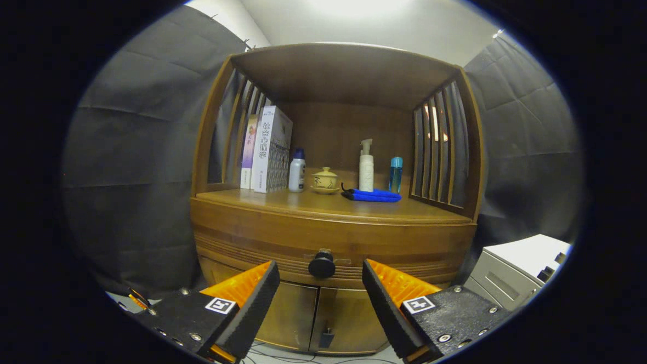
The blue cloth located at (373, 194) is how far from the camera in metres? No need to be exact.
0.43
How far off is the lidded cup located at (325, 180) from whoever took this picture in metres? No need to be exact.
0.49
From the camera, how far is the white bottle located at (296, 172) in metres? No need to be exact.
0.48
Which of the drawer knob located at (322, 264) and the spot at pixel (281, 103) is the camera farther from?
spot at pixel (281, 103)
